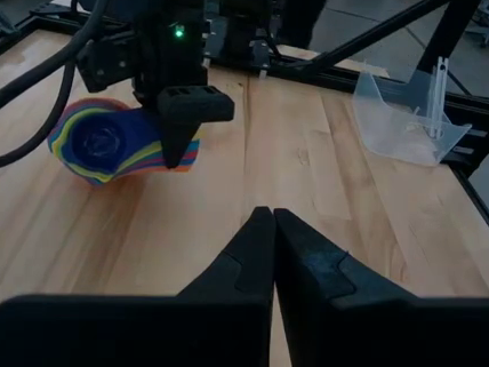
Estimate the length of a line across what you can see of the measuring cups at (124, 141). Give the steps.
True span: about 8.4 cm
Edge pixels: (102, 183), (143, 109)
Span in the image = sqrt((143 - 102)^2 + (183 - 109)^2) = 85 px
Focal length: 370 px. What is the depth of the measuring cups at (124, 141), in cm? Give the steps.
Depth = focal length * true span / span in the image = 370 * 8.4 / 85 = 36.6 cm
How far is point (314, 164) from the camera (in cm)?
51.6
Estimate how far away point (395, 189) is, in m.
0.511
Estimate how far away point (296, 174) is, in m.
0.489
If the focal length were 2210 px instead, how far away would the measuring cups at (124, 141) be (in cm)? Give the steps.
Depth = focal length * true span / span in the image = 2210 * 8.4 / 85 = 218.4 cm
